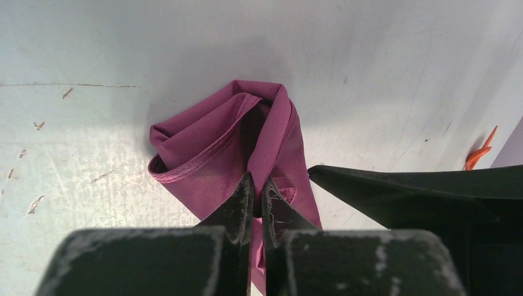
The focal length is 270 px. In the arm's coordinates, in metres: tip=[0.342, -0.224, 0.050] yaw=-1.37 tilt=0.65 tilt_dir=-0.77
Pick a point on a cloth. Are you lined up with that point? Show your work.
Cloth: at (233, 135)
Spot straight below the gripper: (245, 166)
Offset right in the picture ~ -0.007 m
Offset up in the picture ~ 0.023 m
Picture right, in the arm's axes = (cos(yaw), sin(yaw)) = (cos(-1.37), sin(-1.37)) = (0.199, -0.980)
Picture up, in the arm's axes = (-sin(yaw), cos(yaw)) = (0.980, 0.199)
Move = offset right * picture right + offset up * picture up = -0.007 * (0.199, -0.980) + 0.023 * (0.980, 0.199) = (0.021, 0.011) m
Goal = tip + move = (0.342, -0.224) + (0.021, 0.011) = (0.363, -0.213) m
Distance to move = sqrt(0.021**2 + 0.011**2) = 0.024 m
Lined up (within 0.02 m)? 0.024 >= 0.02, so no
